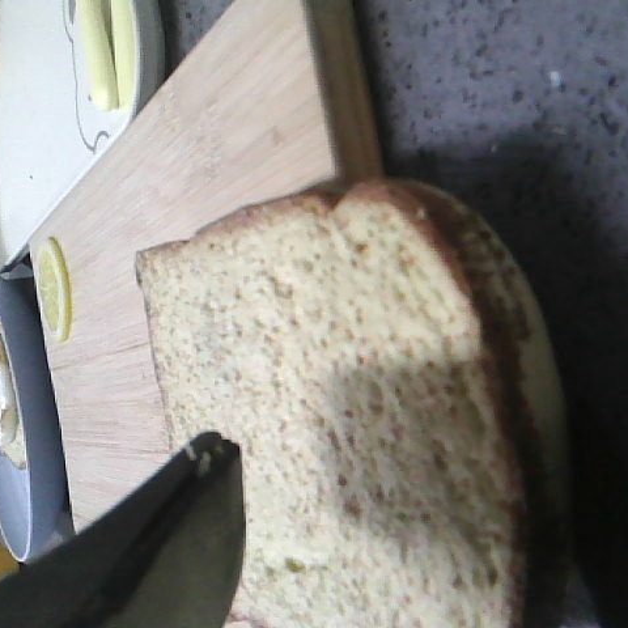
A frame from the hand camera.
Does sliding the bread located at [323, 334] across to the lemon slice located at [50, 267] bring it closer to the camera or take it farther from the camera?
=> farther
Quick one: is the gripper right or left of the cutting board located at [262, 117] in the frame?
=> right
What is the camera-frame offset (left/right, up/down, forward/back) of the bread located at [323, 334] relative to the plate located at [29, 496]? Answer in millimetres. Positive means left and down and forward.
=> -222, -123, -293
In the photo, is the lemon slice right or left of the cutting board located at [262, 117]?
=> left
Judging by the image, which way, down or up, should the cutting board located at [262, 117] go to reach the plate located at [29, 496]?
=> down
